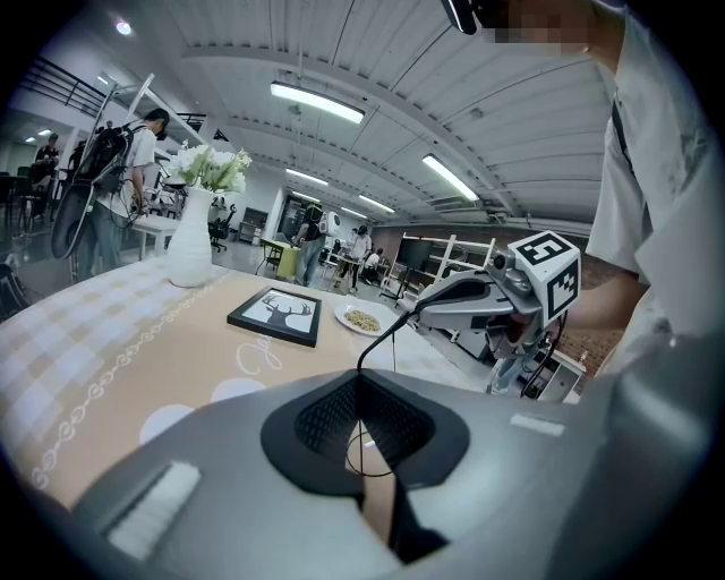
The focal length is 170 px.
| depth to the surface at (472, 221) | 3531 mm. |
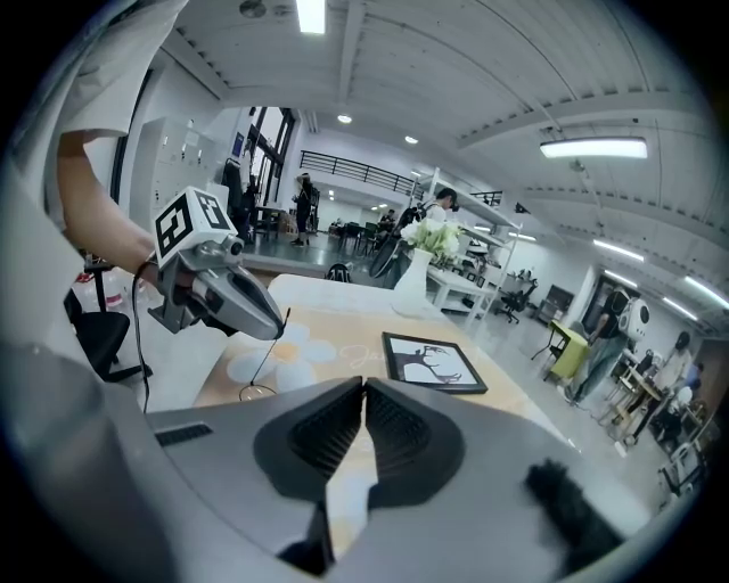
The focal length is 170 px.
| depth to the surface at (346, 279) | 2489 mm. |
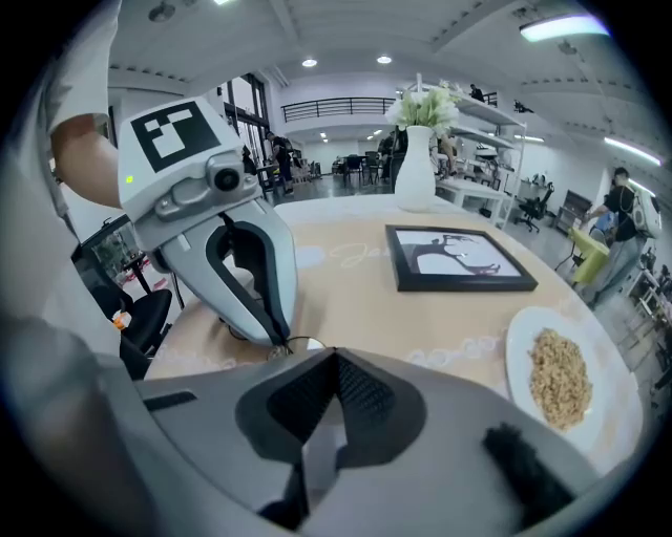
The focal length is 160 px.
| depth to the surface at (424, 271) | 169 mm. |
